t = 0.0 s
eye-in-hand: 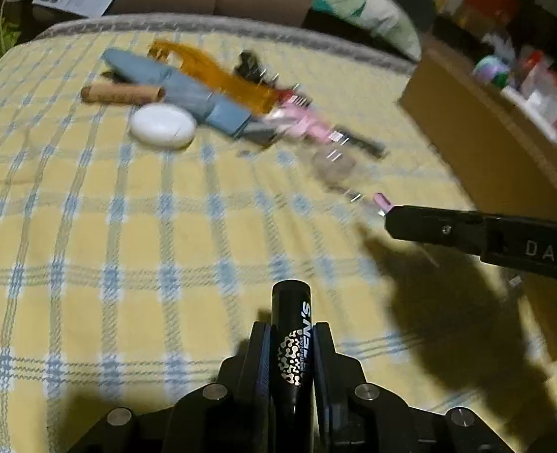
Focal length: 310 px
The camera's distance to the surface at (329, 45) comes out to 48.5 centimeters.
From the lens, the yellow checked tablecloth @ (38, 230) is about 13.7 centimeters away.
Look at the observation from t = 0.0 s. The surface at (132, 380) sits 10.9 centimeters from the camera.
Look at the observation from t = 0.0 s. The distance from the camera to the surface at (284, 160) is 22.3 centimeters.
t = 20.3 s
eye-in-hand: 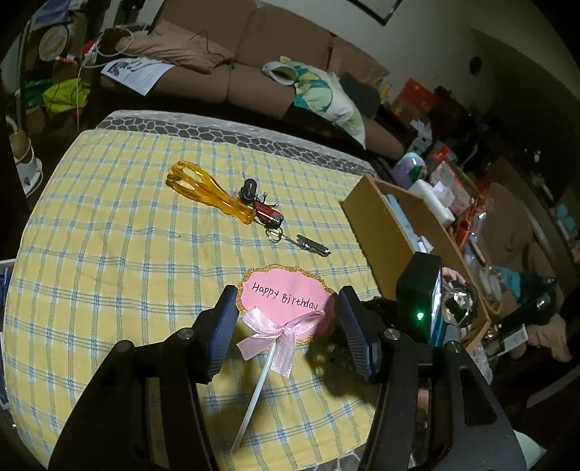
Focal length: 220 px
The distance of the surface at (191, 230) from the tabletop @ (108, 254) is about 10.8 centimeters.
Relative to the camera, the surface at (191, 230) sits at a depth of 25.8 centimeters.
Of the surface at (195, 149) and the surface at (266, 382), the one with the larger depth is the surface at (195, 149).
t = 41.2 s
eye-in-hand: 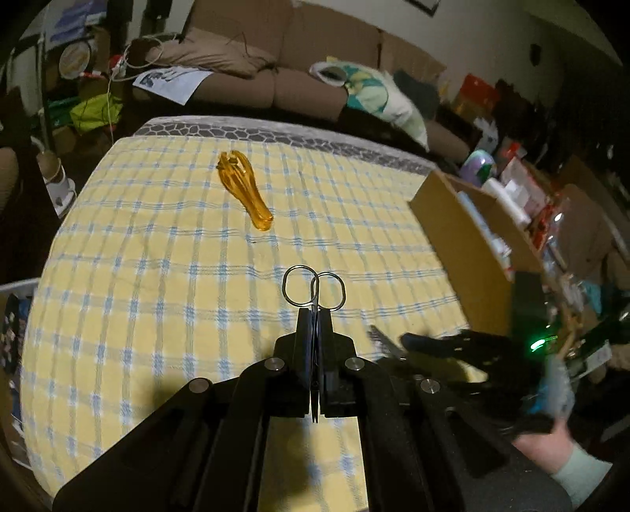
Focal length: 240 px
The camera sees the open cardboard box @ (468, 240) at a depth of 28.7 centimeters.
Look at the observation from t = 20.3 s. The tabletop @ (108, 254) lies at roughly 18.6 centimeters from the camera.
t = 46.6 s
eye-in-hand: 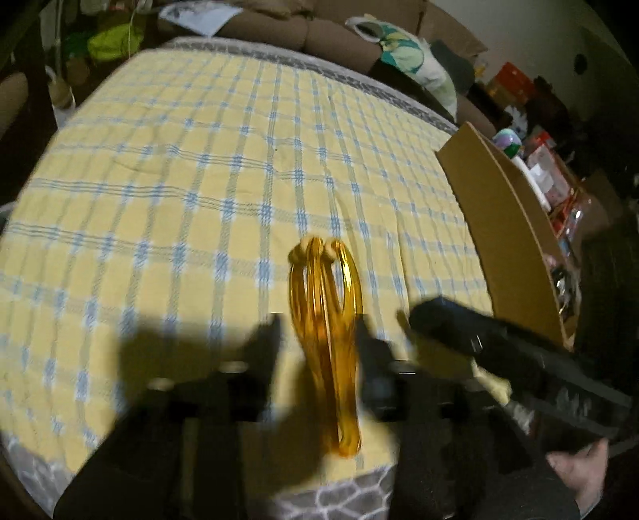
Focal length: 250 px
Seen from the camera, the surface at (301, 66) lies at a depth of 35.2 centimeters.
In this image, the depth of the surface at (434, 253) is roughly 24.4 centimeters.
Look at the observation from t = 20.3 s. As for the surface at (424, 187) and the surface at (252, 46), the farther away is the surface at (252, 46).
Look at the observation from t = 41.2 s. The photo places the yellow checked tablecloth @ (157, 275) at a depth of 19.4 centimeters.
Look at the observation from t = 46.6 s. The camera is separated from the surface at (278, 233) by 17.7 centimeters.
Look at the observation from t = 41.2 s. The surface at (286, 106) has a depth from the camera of 83.7 centimeters.
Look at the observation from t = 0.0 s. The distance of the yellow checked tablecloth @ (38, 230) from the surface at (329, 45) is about 52.2 centimeters.
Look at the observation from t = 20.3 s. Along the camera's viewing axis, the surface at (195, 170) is 28.8 centimeters out.
